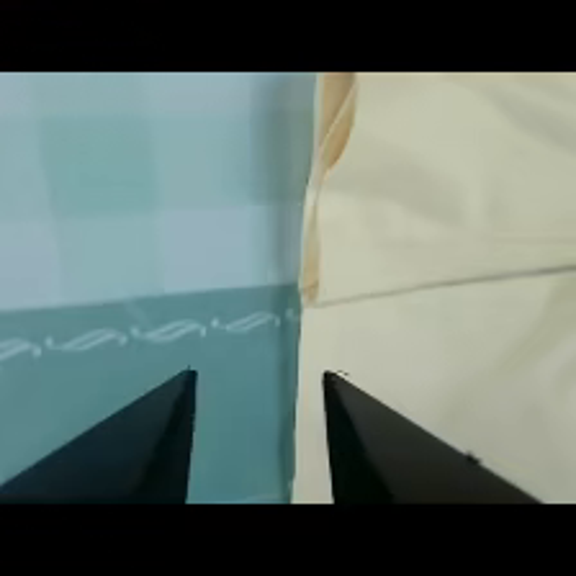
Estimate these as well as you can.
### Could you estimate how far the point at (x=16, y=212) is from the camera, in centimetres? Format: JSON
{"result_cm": 22.5}

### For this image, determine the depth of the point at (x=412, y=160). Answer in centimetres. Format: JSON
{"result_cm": 25.9}

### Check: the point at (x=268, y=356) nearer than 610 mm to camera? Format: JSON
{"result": true}

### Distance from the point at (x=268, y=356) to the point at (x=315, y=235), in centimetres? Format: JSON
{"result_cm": 6.2}

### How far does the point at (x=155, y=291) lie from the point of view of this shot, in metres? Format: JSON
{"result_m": 0.255}

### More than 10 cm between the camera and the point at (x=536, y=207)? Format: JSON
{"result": true}

